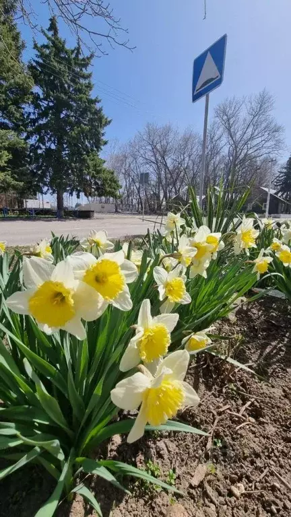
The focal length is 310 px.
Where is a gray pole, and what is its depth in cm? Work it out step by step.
Position in the image: (203, 150)
Endpoints: (201, 207), (207, 93)
Span in the image = √((207 - 201)² + (207 - 93)²) = 114 px
Actual span ≈ 142.9 cm
Distance = focal length · actual span / span in the image = 310 · 142.9 / 114 = 388.6 cm
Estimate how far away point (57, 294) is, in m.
1.182
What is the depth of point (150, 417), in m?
1.129
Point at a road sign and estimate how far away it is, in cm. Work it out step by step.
Position in the image: (209, 69)
Endpoints: (195, 101), (224, 34)
Span in the image = √((224 - 195)² + (101 - 34)²) = 73 px
Actual span ≈ 84.0 cm
Distance = focal length · actual span / span in the image = 310 · 84.0 / 73 = 356.7 cm
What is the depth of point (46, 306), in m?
1.168
